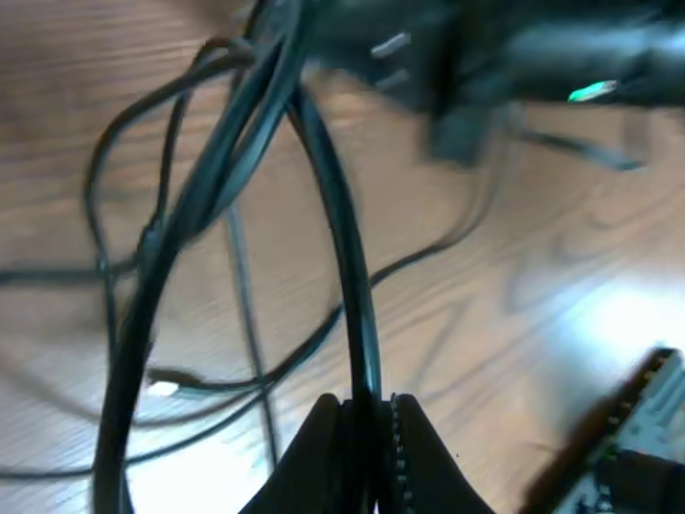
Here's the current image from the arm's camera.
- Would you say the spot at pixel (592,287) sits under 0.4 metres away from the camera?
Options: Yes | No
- No
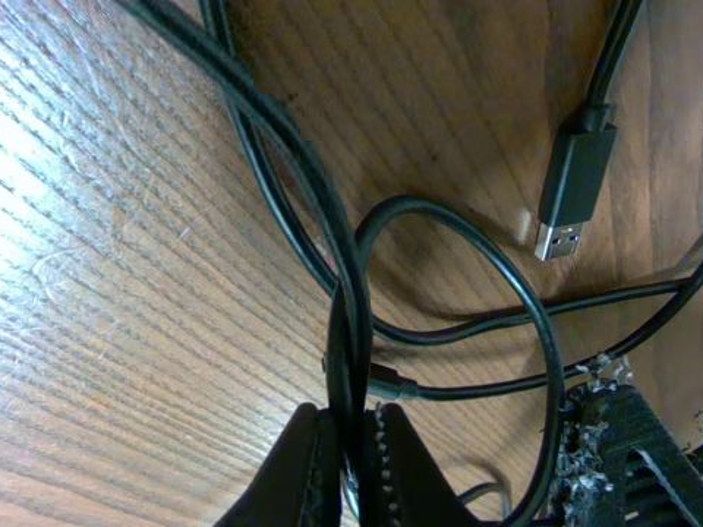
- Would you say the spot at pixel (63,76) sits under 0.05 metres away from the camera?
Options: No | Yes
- No
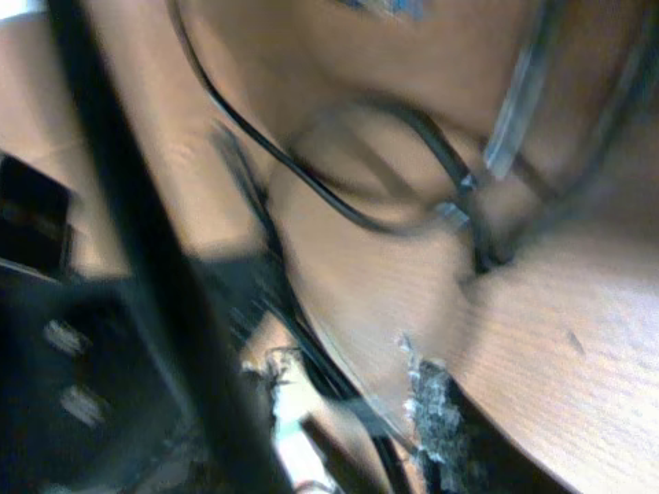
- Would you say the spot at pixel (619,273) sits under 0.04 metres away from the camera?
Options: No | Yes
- No
